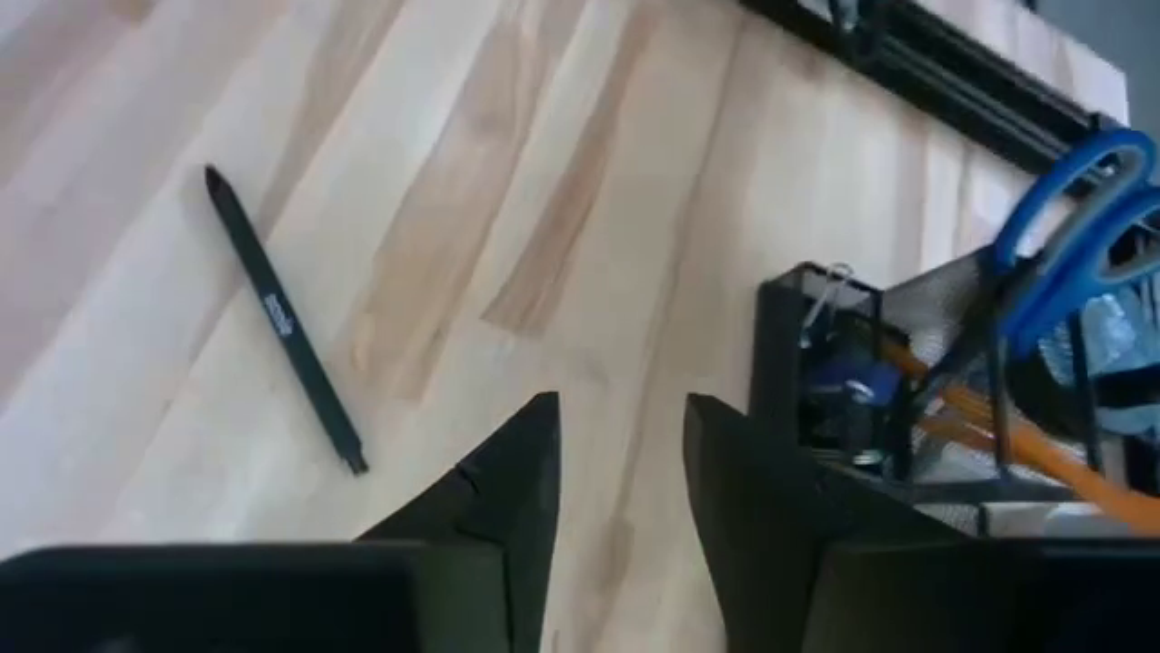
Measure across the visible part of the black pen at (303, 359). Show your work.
Actual span ≈ 14.6 cm
Opposite edges: (206, 166), (360, 472)
Span in pixels = √((360 − 206)² + (472 − 166)²) = 343 px
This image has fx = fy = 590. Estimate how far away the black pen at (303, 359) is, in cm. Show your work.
Depth = focal length × actual span ÷ span in pixels = 590 × 14.6 ÷ 343 = 25.1 cm
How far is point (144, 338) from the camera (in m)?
0.23
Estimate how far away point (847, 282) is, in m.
0.31
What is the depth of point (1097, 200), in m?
0.24
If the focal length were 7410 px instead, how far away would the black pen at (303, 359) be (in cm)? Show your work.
Depth = focal length × actual span ÷ span in pixels = 7410 × 14.6 ÷ 343 = 315.4 cm
